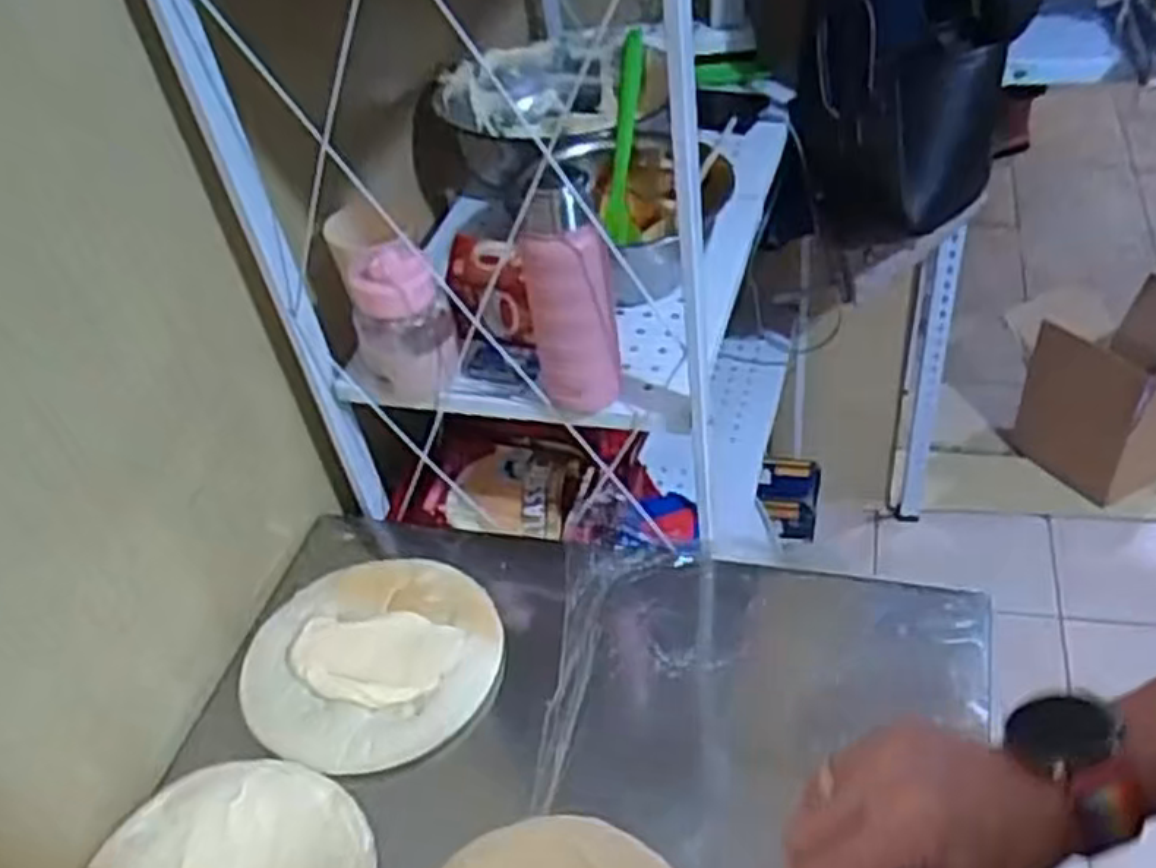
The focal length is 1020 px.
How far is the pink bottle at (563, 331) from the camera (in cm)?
76.1
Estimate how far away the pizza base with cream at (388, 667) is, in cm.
80.7
